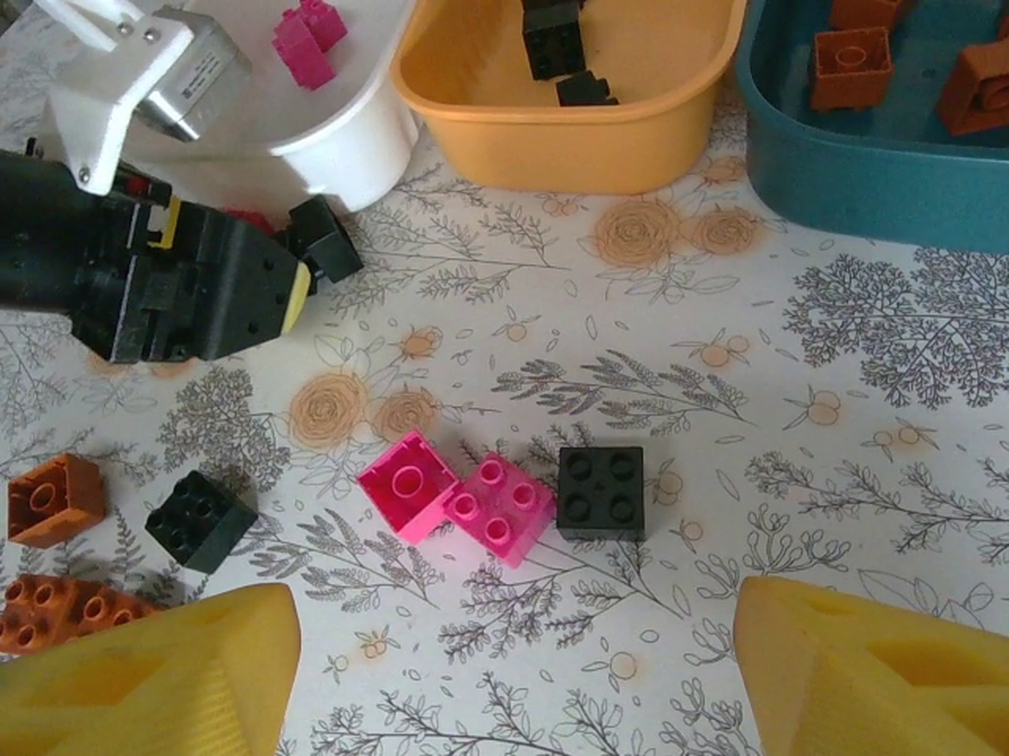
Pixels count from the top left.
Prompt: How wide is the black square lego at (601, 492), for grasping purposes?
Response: 0.032 m

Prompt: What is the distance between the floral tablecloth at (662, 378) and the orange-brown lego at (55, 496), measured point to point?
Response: 0.281 m

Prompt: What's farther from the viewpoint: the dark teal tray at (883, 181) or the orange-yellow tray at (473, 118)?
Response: The orange-yellow tray

